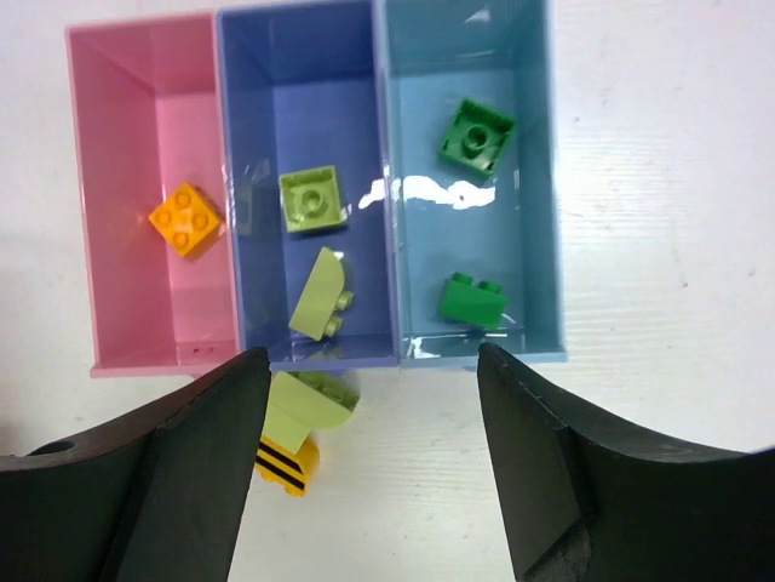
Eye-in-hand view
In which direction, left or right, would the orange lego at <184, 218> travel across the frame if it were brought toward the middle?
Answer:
right
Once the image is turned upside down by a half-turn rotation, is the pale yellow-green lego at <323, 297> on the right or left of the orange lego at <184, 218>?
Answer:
left
